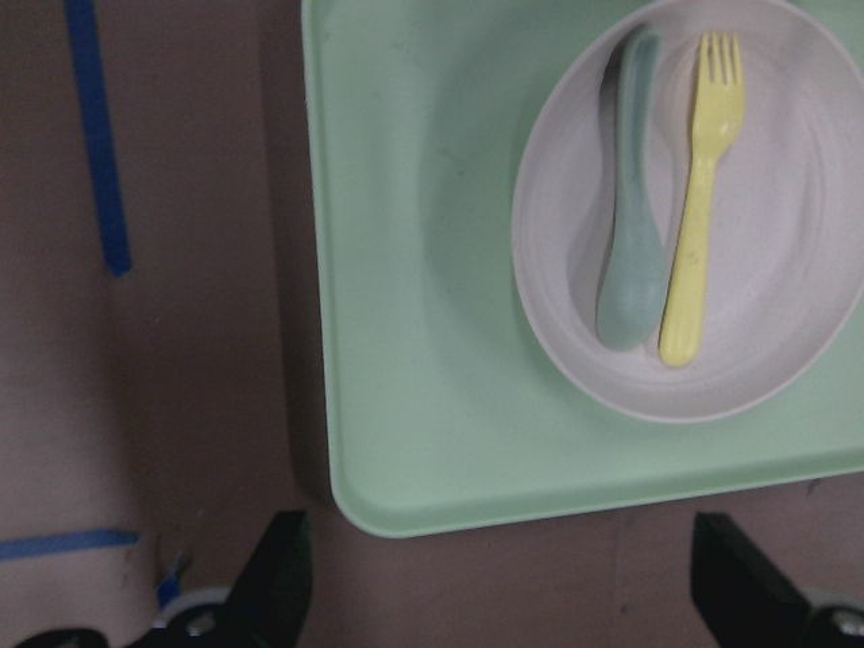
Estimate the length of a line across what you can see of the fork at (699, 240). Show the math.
True size ≈ 17.1 cm
Opposite edges: (682, 366), (728, 34)
Size in the image = √((728 - 682)² + (366 - 34)²) = 335 px
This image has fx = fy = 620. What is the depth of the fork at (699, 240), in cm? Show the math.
Depth = focal length × true size / size in the image = 620 × 17.1 / 335 = 31.6 cm
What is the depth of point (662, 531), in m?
0.379
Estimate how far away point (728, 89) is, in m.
0.312
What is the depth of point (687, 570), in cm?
39.0
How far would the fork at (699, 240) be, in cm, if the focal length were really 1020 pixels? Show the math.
Depth = focal length × true size / size in the image = 1020 × 17.1 / 335 = 52.1 cm
